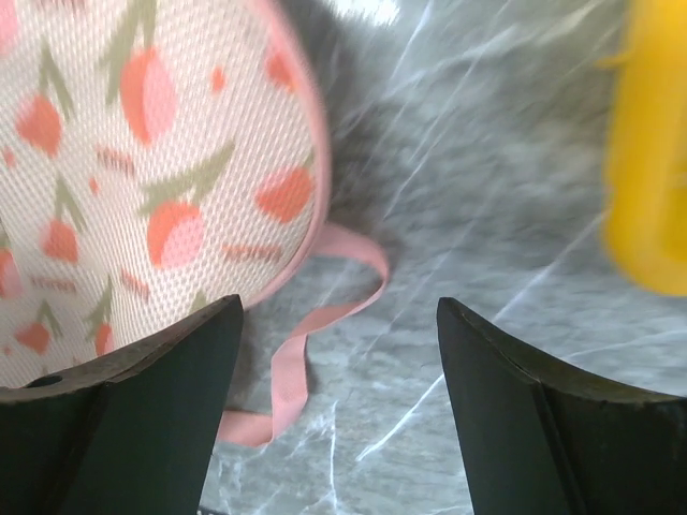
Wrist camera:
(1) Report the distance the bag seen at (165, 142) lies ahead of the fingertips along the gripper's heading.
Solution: That'd be 4.2 centimeters.
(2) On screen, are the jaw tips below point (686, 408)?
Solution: No.
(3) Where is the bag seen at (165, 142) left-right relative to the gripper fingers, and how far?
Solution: Close to 6.0 centimeters to the left.
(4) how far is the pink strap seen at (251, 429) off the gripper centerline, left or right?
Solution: Just about 5.9 centimeters to the left.
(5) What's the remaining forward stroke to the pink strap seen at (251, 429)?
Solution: About 0.6 centimeters, forward only.
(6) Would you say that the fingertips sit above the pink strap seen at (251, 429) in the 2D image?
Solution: Yes.
